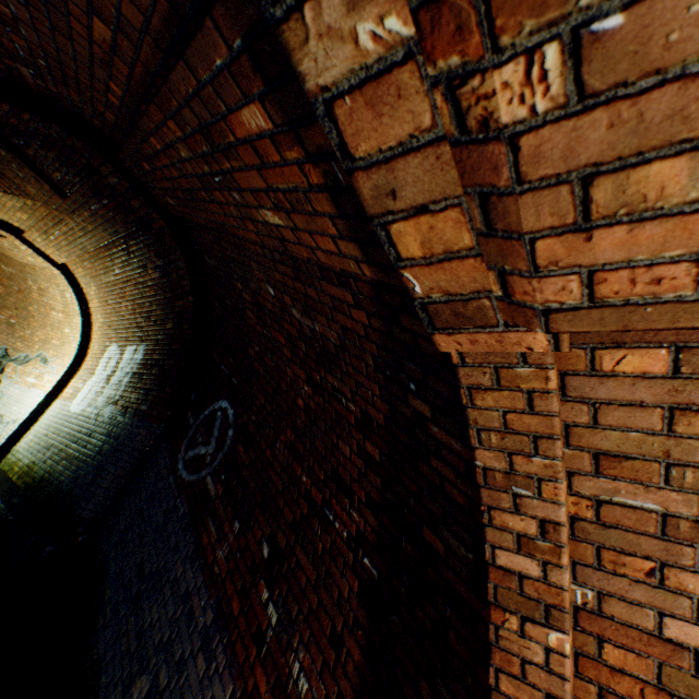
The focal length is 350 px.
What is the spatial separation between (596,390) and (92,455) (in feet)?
22.0

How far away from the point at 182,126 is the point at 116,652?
4111 mm

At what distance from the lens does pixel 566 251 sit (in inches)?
24.2

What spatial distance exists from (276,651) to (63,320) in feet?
34.1

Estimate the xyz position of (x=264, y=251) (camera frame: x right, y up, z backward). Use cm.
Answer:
(-62, 72, -256)

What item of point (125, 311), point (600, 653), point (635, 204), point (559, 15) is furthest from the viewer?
point (125, 311)

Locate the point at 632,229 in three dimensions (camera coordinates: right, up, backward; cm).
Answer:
(44, 19, -55)

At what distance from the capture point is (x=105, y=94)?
8.07ft

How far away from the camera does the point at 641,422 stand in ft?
3.03

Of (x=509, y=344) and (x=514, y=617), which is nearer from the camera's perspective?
(x=509, y=344)

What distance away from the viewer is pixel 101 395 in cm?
677

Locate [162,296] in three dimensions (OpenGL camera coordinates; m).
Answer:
(-3.40, 0.96, -6.34)

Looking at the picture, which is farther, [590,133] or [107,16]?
[107,16]

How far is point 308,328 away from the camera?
2.54 metres

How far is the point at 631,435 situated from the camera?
957mm

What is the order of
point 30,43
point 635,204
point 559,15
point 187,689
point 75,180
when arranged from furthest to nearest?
point 75,180 > point 187,689 > point 30,43 > point 635,204 > point 559,15

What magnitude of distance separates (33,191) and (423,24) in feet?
26.4

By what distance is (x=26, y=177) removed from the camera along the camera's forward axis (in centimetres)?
566

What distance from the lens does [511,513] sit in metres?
1.23

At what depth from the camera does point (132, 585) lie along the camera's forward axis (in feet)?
11.2

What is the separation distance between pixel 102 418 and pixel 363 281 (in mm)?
6510

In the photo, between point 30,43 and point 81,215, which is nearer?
point 30,43

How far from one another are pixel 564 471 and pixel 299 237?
4.34 feet
